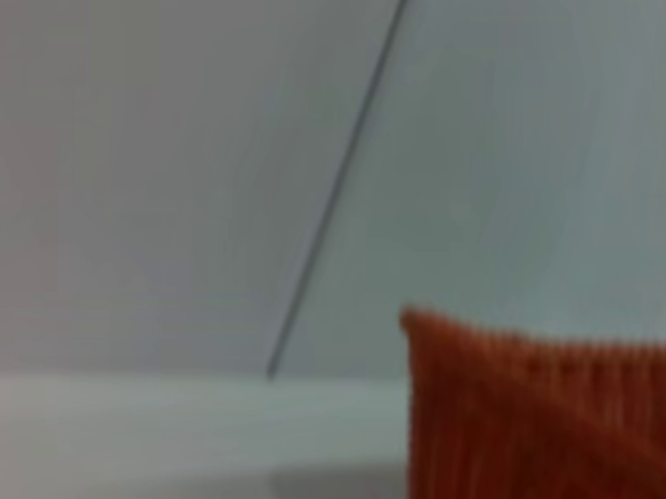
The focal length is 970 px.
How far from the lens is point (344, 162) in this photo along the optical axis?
1.859ft

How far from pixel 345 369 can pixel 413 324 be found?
20.6 cm

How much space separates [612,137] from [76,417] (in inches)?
15.97

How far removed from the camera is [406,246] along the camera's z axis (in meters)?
0.617

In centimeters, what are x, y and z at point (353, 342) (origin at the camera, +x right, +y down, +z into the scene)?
(1.4, 6.1, 63.2)

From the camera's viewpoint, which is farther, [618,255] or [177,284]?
[618,255]

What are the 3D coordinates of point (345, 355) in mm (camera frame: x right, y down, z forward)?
(8, 69, 634)

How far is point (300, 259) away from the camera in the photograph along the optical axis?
581mm

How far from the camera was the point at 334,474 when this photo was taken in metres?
0.534

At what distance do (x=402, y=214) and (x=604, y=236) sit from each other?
0.641 feet

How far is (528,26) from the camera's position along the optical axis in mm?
599

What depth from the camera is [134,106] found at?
1.579ft

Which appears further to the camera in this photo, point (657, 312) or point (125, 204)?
point (657, 312)

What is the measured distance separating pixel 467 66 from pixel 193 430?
0.266 metres

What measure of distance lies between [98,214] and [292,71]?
0.126 m

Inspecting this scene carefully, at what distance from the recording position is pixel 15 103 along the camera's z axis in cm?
45.1

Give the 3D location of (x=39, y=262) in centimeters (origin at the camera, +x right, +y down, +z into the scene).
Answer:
(-14.6, 0.7, 49.3)

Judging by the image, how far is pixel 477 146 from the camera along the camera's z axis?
0.615 metres

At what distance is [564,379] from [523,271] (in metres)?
0.178

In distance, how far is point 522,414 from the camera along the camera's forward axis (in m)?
0.394

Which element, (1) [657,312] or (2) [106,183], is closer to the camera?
(2) [106,183]
